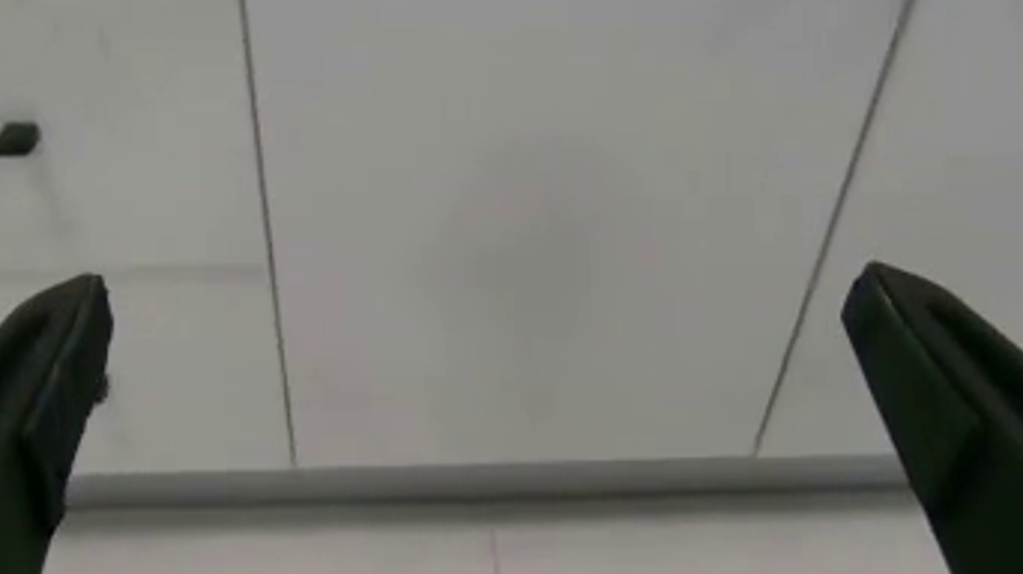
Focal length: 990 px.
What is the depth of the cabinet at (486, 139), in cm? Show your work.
Physical span ≈ 37.3 cm
Opposite edges: (264, 139), (853, 139)
Span in the image = 853 − 264 = 589 px
Depth = focal length × physical span ÷ span in the image = 990 × 37.3 ÷ 589 = 62.7 cm
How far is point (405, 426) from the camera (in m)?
0.777
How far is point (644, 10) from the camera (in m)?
0.568
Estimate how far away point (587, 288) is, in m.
0.694
